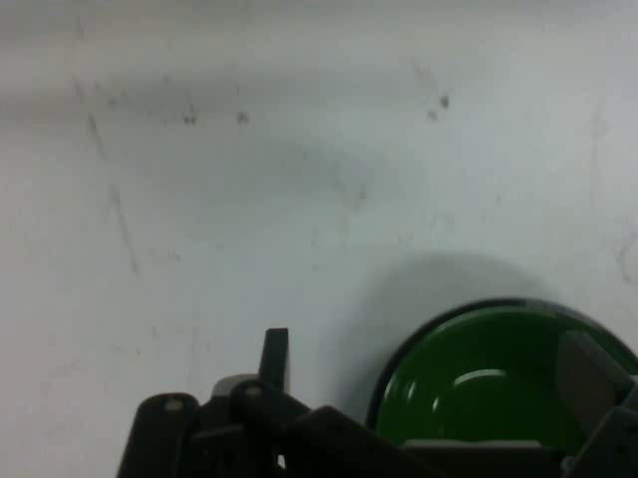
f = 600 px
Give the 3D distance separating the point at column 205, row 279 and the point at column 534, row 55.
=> Approximately 239 mm
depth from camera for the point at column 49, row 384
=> Approximately 365 mm
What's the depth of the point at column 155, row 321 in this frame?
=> Approximately 363 mm
